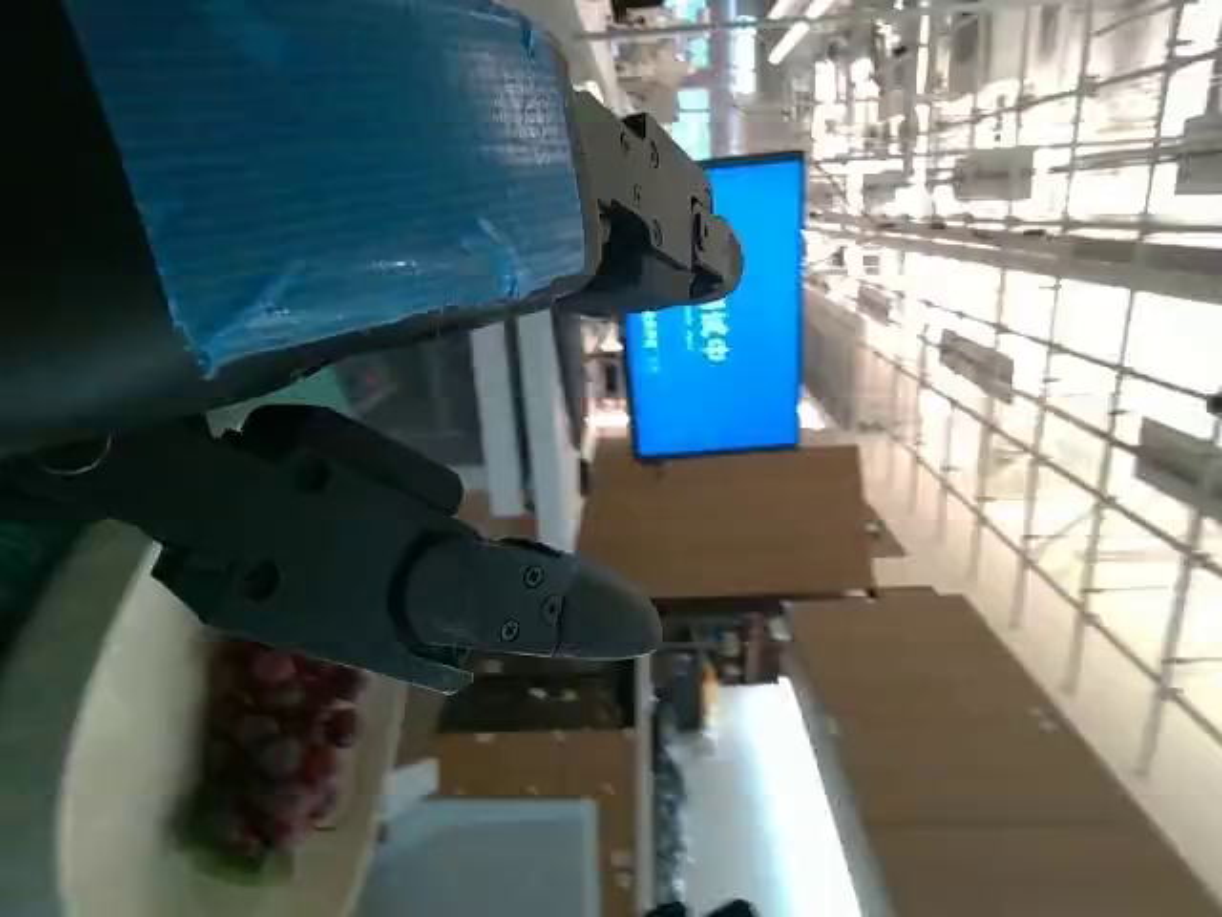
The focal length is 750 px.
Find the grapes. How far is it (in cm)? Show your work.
Position in the image: (277, 734)
Endpoints: (200, 750), (340, 782)
Size in the image = sqrt((340 - 200)^2 + (782 - 750)^2) = 144 px
Actual size ≈ 6.3 cm
Depth = focal length * actual size / size in the image = 750 * 6.3 / 144 = 32.8 cm
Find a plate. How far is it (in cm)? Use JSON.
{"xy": [105, 767], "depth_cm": 27.1}
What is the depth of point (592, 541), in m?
4.18
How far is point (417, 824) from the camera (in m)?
0.98
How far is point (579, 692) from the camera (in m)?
3.15
